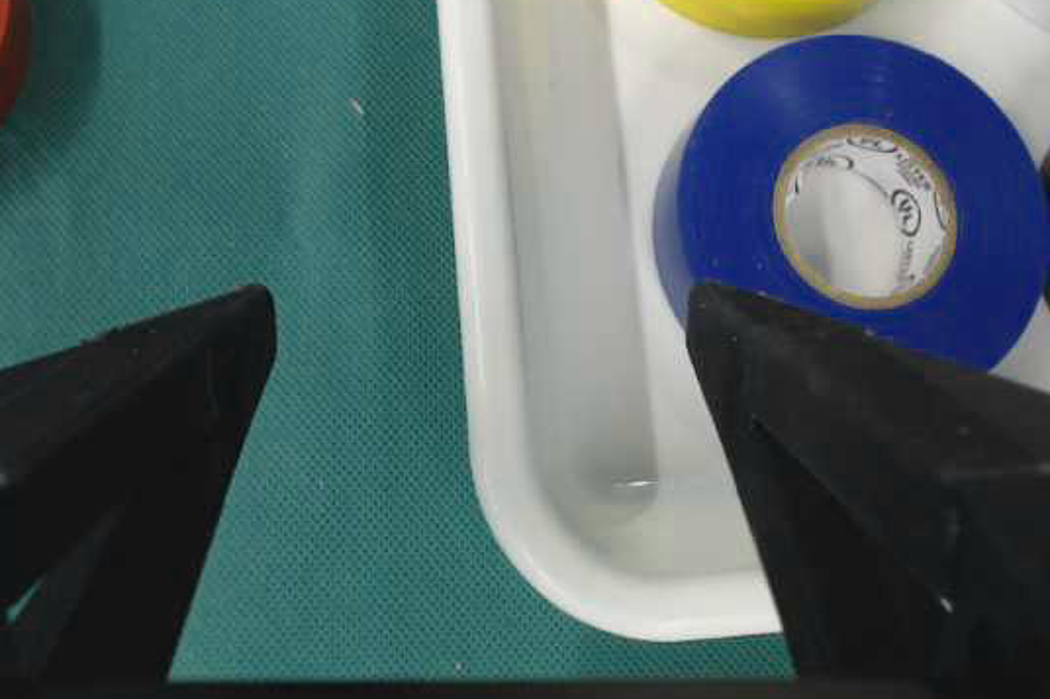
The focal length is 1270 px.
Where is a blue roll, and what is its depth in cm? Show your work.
Location: (719, 198)
Edges: (693, 129), (1046, 239)
Span in pixels = √((1046 - 693)² + (239 - 129)²) = 370 px
Physical span ≈ 7.3 cm
Depth = focal length × physical span / span in pixels = 1270 × 7.3 / 370 = 25.1 cm
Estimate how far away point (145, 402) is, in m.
0.114
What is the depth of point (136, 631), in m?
0.119
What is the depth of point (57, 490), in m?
0.097
